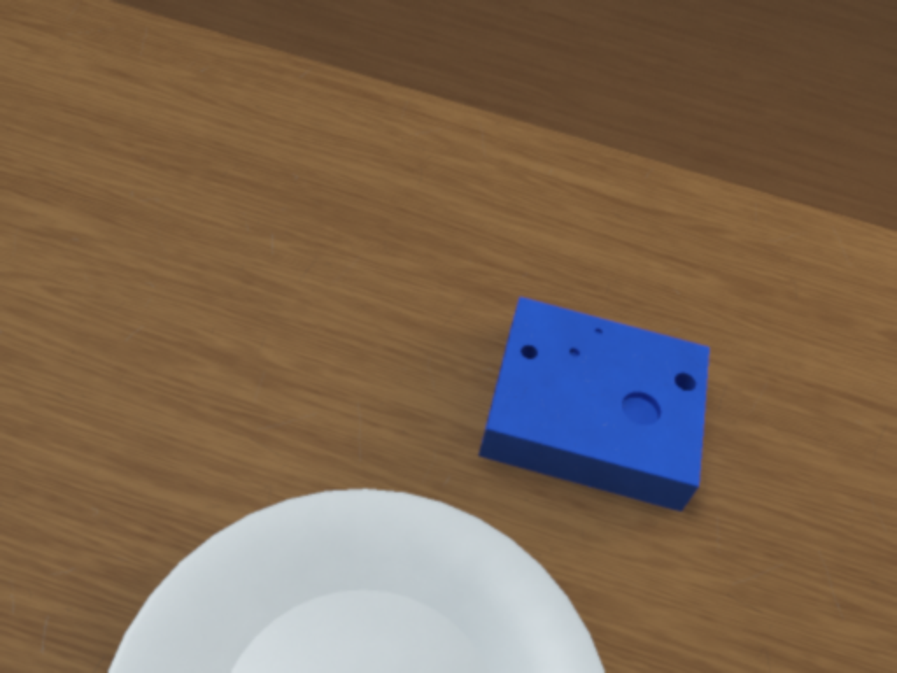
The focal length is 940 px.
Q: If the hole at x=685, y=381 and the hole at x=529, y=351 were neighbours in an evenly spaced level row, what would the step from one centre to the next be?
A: 0.10 m.
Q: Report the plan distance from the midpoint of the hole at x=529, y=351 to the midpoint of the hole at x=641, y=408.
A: 0.08 m.
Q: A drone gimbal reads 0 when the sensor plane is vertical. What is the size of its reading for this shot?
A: 52 deg.
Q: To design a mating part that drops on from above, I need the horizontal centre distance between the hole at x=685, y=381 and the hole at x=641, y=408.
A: 0.04 m.
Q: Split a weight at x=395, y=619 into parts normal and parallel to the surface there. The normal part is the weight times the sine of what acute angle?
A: 90 deg.
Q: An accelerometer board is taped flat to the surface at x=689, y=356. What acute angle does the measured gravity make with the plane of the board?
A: 90 deg.
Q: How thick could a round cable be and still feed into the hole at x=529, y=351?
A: 0.01 m.
